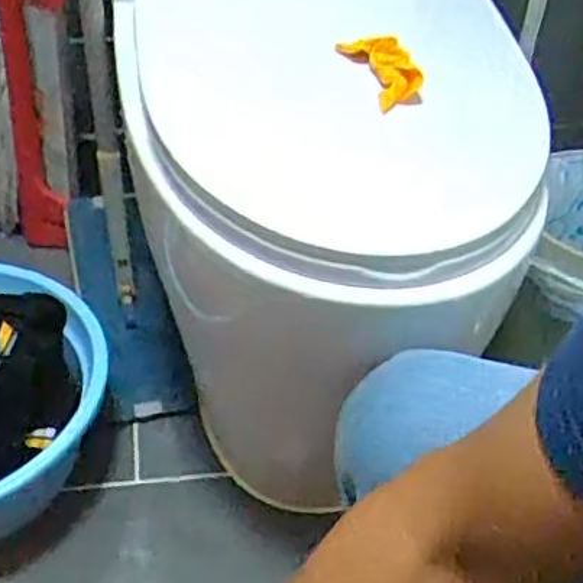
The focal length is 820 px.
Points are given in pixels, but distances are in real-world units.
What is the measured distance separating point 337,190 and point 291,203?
2.99 inches

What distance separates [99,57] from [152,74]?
0.340 ft

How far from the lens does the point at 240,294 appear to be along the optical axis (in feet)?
2.269

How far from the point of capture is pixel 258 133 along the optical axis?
3.844 feet

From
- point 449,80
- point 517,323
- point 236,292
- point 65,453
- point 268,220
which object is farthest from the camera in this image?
point 268,220

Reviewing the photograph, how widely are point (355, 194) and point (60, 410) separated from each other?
0.635 meters

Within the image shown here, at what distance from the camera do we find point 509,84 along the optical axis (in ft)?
3.993

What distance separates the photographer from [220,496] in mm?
926

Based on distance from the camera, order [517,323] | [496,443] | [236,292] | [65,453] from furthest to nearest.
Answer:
[517,323] > [65,453] > [236,292] > [496,443]

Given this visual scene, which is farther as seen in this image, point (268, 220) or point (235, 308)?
point (268, 220)

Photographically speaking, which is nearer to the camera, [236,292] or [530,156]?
[236,292]

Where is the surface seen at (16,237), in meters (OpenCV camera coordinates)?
(-0.452, -0.088, 1.333)

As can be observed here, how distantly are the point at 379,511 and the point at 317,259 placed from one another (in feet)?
0.741

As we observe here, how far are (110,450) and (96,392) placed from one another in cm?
11.2

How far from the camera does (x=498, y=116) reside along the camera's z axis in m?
1.273

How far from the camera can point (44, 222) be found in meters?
1.301

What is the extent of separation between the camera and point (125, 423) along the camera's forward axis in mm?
1007

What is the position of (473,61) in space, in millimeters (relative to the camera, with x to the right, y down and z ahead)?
(254, -321, 1149)

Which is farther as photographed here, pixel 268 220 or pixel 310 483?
pixel 268 220

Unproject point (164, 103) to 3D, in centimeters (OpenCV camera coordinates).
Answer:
(-17.0, -25.0, 108.6)

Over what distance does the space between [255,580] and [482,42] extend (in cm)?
75.5

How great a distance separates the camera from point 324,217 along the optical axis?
1337 mm

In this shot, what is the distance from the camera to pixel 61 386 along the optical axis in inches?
35.02
